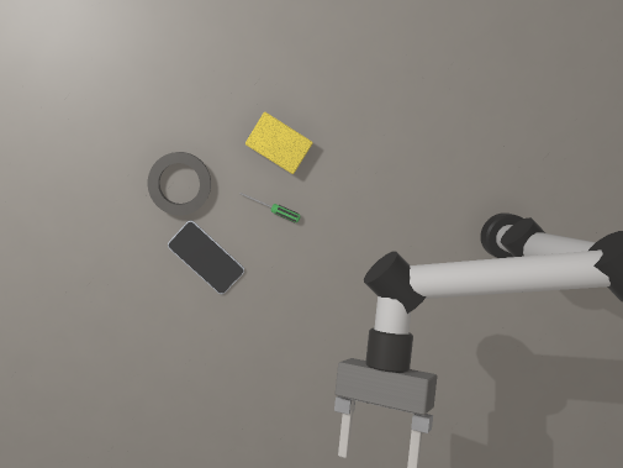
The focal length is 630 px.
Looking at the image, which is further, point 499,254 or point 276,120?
point 499,254

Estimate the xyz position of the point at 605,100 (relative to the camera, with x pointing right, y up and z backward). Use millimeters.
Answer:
(527, 240, -1223)

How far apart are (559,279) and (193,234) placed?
2.051 feet

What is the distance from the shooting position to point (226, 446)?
1250mm

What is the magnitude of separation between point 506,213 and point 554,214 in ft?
0.305

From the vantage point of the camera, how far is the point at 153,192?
1.136 meters

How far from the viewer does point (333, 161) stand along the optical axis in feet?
3.893

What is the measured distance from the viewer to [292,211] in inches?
46.45

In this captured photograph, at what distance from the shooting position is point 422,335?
49.44 inches

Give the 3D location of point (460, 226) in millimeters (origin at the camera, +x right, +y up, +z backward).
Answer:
(278, 13, -1231)

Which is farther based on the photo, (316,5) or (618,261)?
(316,5)

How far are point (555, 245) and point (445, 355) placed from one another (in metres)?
0.356

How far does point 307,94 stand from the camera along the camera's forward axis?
1.164 meters

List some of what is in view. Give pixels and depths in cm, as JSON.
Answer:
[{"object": "screwdriver", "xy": [280, 210], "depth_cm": 117.1}, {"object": "sponge", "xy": [279, 142], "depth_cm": 113.8}, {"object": "phone", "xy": [206, 257], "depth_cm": 118.0}]

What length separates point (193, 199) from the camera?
1153 millimetres

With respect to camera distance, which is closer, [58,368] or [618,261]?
[618,261]

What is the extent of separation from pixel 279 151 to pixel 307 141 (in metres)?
0.053

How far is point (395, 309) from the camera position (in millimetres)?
913
